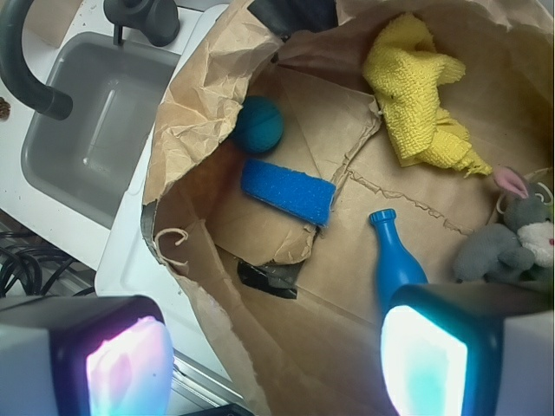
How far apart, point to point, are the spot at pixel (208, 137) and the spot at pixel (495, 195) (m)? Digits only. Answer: 0.195
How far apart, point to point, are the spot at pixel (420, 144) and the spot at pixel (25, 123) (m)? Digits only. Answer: 0.430
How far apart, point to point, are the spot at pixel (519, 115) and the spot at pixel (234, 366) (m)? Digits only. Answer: 0.236
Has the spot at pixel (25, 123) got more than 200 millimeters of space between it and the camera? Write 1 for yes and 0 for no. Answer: 1
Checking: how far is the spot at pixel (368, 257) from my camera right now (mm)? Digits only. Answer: 199
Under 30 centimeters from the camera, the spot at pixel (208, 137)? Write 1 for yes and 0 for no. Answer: 1
